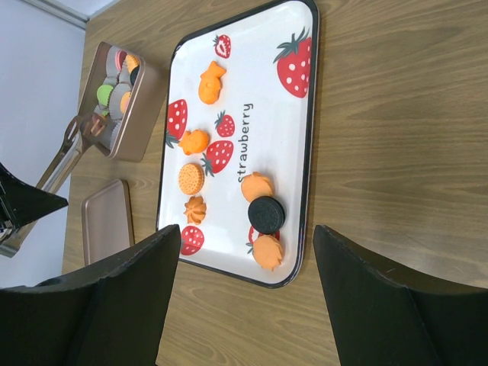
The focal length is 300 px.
In the camera's image, would moving the small orange cookie at column 191, row 177 straight to the right head it toward the black cookie at column 267, row 211? -> yes
Would a hand coming straight in from the right edge of the frame pass the small orange cookie at column 191, row 177's horizontal position before reaching the black cookie at column 267, row 211's? -> no
